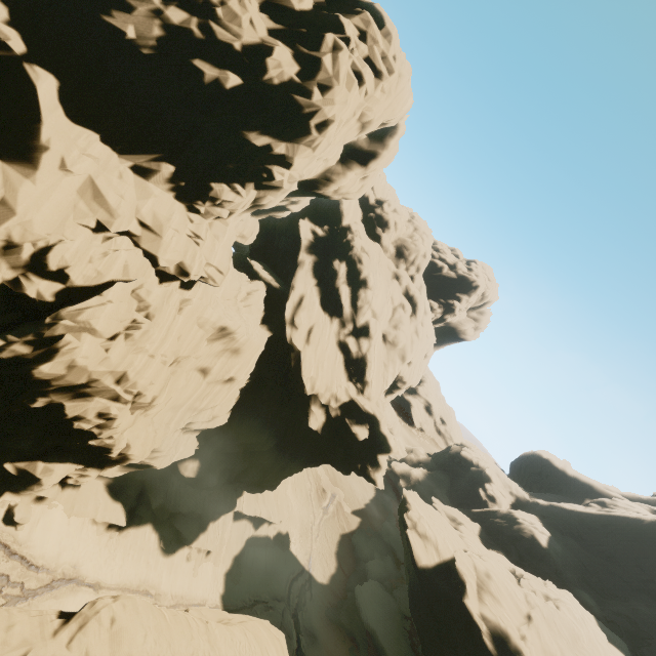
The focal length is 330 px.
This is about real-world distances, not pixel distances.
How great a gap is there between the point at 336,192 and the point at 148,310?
1761 centimetres

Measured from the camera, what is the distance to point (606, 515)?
5716cm

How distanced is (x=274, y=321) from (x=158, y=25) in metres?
23.0

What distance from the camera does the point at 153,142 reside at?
17.0m

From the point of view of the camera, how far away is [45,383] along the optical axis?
1522cm

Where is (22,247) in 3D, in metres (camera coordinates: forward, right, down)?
(13.34, -12.45, -3.27)

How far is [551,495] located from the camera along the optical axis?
7119 centimetres

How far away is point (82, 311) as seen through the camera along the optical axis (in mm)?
14266

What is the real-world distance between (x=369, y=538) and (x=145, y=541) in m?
39.6

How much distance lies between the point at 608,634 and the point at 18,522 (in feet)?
208

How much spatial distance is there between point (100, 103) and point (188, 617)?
1017 inches

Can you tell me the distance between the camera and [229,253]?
2120 centimetres

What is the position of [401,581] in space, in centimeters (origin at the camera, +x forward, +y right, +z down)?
(5028, 1123, 3889)

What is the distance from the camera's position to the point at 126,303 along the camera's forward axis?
1562 centimetres

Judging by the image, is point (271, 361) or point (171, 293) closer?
point (171, 293)

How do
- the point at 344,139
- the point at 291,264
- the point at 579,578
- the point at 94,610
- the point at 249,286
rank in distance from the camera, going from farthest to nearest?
the point at 579,578, the point at 291,264, the point at 249,286, the point at 344,139, the point at 94,610

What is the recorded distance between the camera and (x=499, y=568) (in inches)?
1585

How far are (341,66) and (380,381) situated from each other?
28.6 metres

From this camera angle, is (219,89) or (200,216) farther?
(200,216)

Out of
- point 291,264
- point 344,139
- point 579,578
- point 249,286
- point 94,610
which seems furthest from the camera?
point 579,578

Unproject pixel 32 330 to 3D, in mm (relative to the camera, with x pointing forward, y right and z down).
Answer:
(13828, -12467, 108)

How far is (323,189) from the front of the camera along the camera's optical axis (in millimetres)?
25578

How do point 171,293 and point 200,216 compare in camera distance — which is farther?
point 200,216
